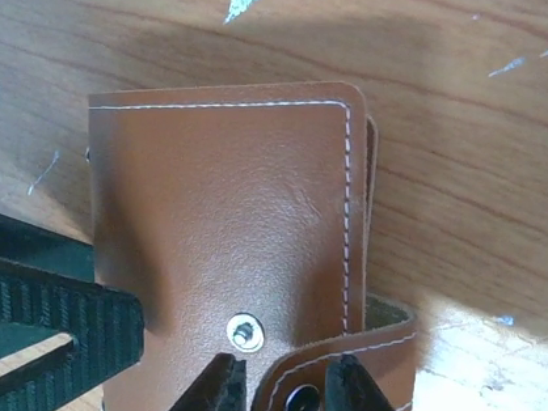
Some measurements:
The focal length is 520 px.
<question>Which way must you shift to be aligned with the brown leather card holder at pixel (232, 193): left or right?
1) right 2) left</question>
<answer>2</answer>
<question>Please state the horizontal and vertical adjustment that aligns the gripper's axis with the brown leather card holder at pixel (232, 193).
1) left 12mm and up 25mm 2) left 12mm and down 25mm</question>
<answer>1</answer>
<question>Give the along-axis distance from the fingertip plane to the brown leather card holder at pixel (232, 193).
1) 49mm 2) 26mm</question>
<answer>2</answer>
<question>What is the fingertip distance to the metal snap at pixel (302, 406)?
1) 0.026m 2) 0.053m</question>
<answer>1</answer>
